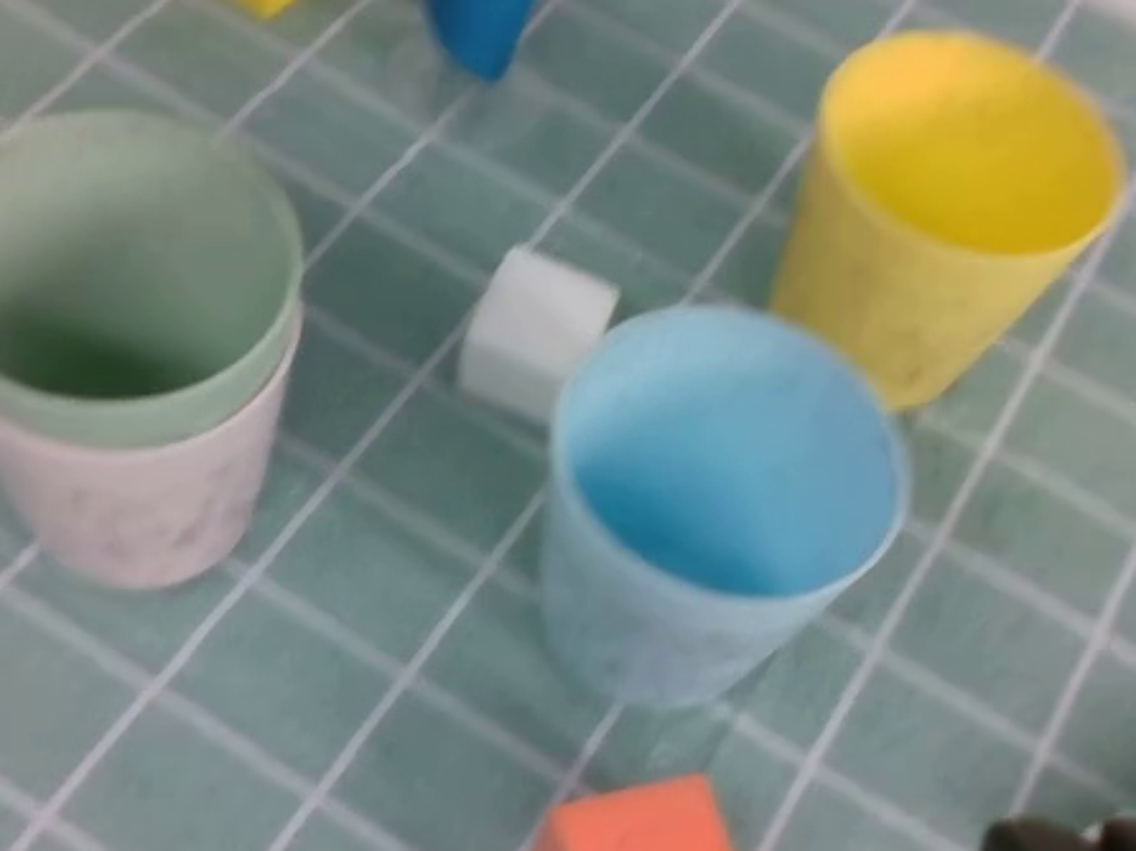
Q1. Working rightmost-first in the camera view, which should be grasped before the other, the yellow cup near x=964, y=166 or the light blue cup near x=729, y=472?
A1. the yellow cup

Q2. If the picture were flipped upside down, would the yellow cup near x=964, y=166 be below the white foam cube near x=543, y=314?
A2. yes

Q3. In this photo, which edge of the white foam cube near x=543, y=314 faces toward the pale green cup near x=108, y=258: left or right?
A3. left

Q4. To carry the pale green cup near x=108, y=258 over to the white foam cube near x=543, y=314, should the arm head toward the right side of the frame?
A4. yes

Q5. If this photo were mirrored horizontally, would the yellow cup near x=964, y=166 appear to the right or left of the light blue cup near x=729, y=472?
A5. left

